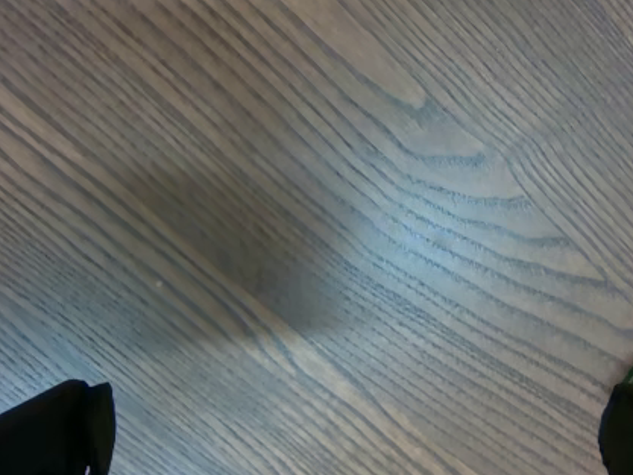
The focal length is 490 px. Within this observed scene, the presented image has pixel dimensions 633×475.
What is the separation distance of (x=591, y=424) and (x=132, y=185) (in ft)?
0.868

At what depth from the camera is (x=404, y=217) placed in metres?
0.234

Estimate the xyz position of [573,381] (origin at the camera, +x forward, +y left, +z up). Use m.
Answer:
(0.255, -0.137, -0.077)

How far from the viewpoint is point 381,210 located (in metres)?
0.232

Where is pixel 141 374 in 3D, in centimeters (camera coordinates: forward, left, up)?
(23.0, 8.0, -6.3)

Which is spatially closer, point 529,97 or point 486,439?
point 529,97

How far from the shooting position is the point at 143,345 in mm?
228

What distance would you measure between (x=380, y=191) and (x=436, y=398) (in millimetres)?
109

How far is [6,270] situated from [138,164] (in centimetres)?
7.3

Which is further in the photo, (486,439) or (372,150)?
(486,439)

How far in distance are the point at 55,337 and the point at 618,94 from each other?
29.2cm

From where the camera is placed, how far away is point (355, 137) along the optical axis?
0.744 feet

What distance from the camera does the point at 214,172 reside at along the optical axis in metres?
0.222

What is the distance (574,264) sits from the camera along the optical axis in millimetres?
247

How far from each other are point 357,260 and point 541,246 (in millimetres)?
94

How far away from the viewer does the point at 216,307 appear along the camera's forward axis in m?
0.230

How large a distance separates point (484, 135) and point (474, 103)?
16mm

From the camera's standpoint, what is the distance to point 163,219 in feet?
0.728

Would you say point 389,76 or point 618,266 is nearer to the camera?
point 389,76

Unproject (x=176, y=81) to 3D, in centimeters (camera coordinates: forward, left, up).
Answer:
(21.5, 6.0, 6.8)

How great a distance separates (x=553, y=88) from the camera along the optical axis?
0.768 feet
